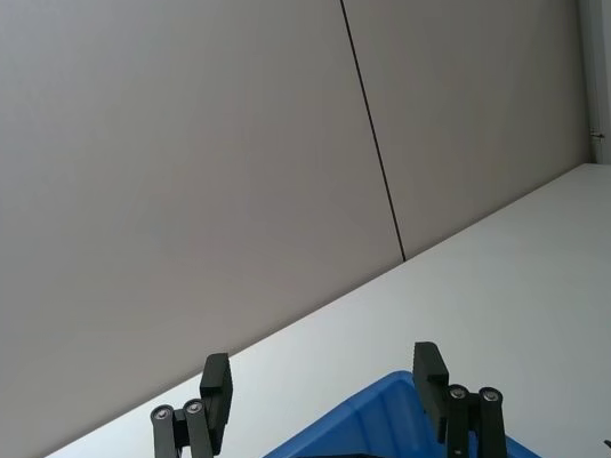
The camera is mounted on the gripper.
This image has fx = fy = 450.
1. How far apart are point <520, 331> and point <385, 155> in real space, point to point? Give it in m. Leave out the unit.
0.283
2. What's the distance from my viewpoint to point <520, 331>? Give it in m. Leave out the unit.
0.459
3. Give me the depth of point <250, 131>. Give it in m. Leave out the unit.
0.527
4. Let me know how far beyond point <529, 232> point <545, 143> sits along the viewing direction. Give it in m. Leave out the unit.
0.124
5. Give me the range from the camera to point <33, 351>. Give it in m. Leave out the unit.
0.459
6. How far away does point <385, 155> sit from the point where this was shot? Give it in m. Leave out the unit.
0.622
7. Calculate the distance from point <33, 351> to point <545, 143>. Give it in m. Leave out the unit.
0.795
